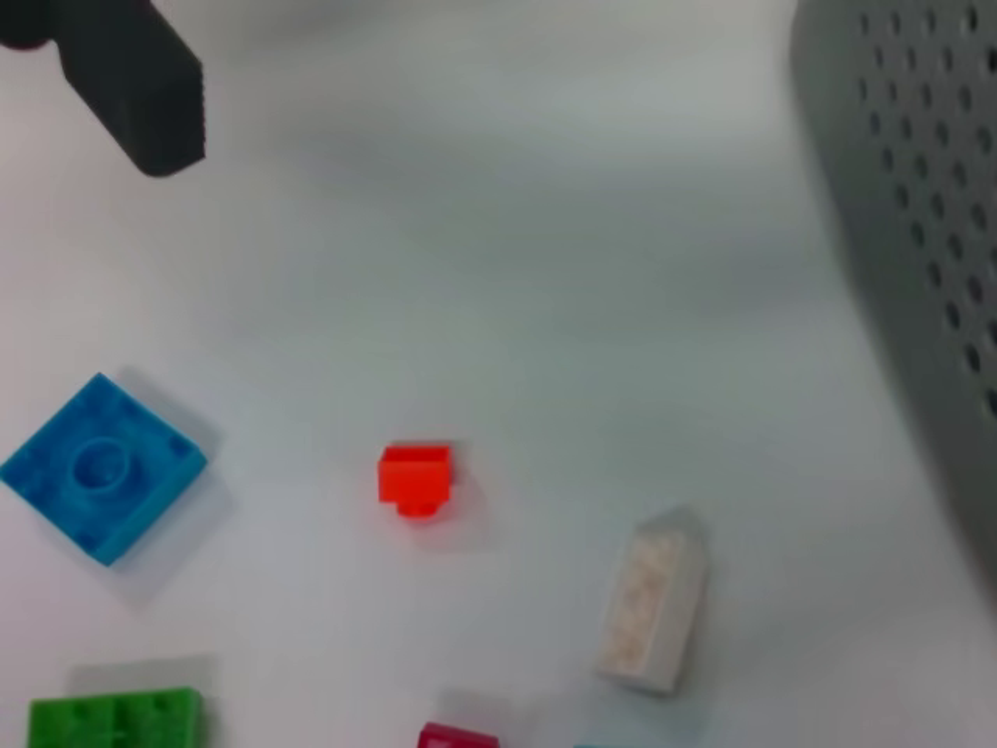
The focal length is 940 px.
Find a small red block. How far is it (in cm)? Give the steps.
Pixel: (413, 471)
Opposite edges: (415, 444), (415, 518)
Span in the image = 518 − 444 = 74 px
Physical span ≈ 1.7 cm
Depth = focal length × physical span / span in the image = 940 × 1.7 / 74 = 21.6 cm
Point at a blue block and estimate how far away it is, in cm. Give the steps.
Pixel: (105, 466)
Opposite edges: (52, 421), (158, 517)
Span in the image = √((158 − 52)² + (517 − 421)²) = 143 px
Physical span ≈ 3.3 cm
Depth = focal length × physical span / span in the image = 940 × 3.3 / 143 = 21.7 cm
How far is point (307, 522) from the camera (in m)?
0.214
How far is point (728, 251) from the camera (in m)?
0.247
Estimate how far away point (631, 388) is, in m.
0.230
